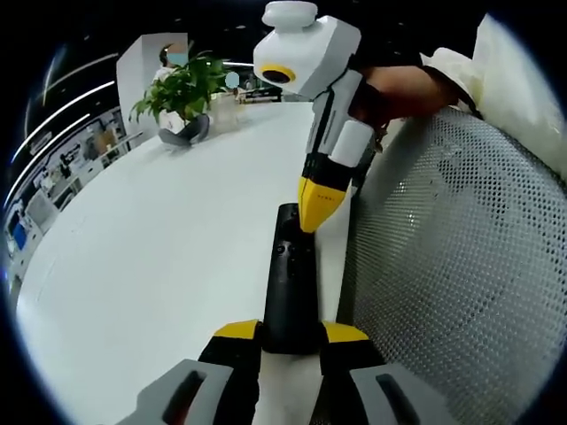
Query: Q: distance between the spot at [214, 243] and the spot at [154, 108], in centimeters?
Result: approx. 62.7 cm
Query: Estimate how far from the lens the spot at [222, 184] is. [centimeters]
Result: approx. 27.6 cm
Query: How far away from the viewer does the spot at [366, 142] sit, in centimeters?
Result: approx. 10.9 cm
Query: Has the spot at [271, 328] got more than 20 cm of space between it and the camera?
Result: no
